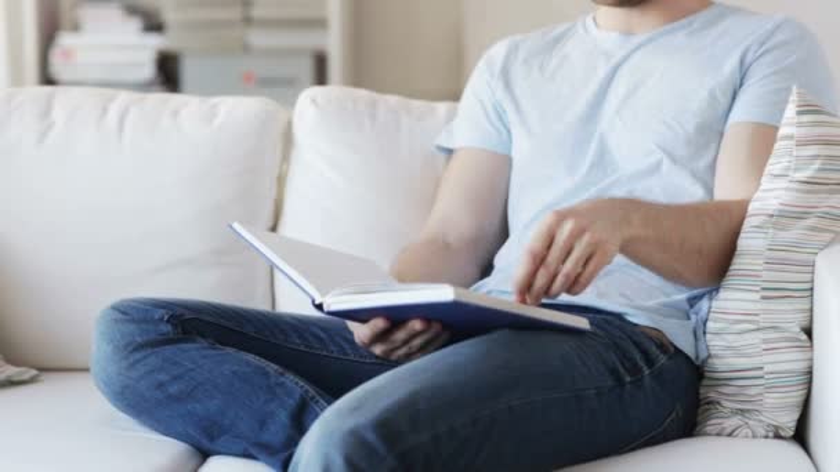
The sofa cushion at (359,175) lies at roughly 2.65 m from the camera.
The open book at (394,297) lies at roughly 1.90 m from the camera.
Point (509,134) lies at roughly 2.51 m from the camera.
Point (679,249) lies at roughly 2.14 m from the camera.
Point (779,29) lies at roughly 2.35 m from the camera.
Point (637,370) lies at roughly 2.09 m from the camera.
